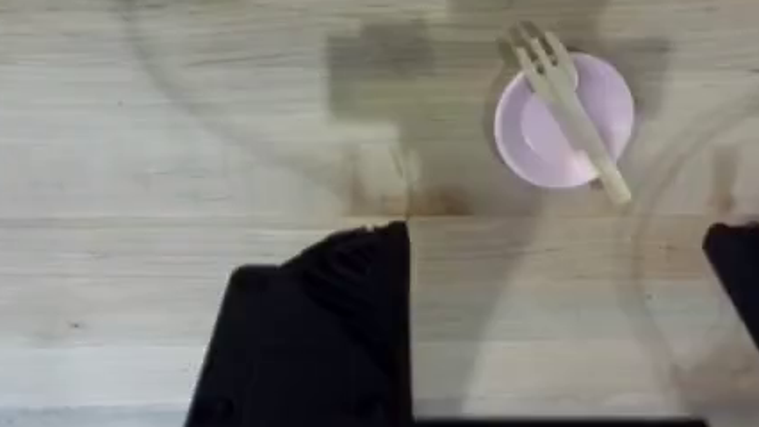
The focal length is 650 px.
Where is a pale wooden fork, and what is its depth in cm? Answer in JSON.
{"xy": [546, 61], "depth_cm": 34.8}
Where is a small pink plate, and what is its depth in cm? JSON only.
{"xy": [533, 146], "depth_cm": 37.9}
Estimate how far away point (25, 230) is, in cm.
39.0
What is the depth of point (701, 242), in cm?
41.3
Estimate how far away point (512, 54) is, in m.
0.36
